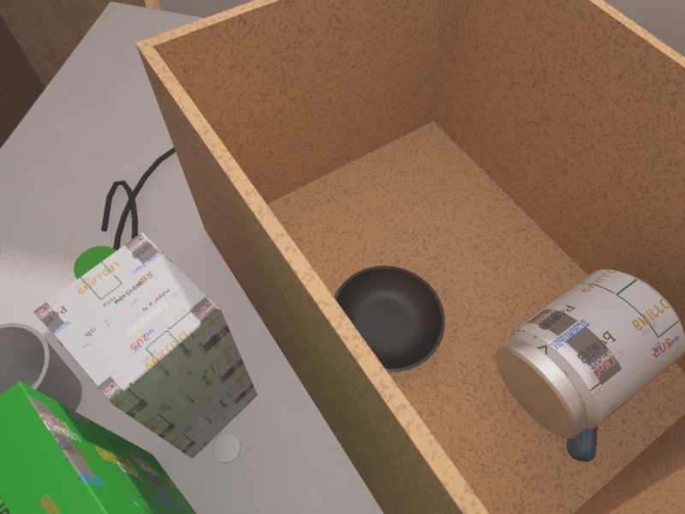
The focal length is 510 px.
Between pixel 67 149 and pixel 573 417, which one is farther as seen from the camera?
pixel 67 149

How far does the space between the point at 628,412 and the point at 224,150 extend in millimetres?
396

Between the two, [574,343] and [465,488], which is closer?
[465,488]

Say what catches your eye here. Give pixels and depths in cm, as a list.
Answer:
- cup (29, 365): 41.5 cm
- bowl (394, 315): 46.8 cm
- jar (590, 351): 35.4 cm
- box (152, 345): 26.4 cm

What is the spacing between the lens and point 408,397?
436 millimetres

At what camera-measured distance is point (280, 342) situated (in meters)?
0.430

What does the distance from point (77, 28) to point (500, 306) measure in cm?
143.9

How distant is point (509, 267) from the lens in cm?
50.2

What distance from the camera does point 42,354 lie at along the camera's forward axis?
0.407 metres

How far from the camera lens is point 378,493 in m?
0.368

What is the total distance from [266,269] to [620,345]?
25.1cm

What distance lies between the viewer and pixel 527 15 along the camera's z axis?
415mm

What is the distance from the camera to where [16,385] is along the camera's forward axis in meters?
0.228

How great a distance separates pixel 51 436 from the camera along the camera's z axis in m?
0.218

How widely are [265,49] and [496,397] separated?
34.0cm

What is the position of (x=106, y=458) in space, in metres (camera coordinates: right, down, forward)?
(-0.124, 0.106, 0.267)

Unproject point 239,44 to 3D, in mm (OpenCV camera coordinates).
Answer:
(-73, -152, 361)

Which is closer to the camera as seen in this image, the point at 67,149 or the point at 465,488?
the point at 465,488
